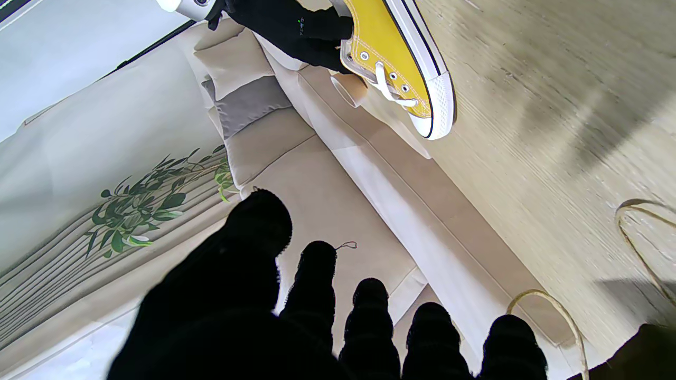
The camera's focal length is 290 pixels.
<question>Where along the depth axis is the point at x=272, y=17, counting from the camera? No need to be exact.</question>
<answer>30 cm.</answer>
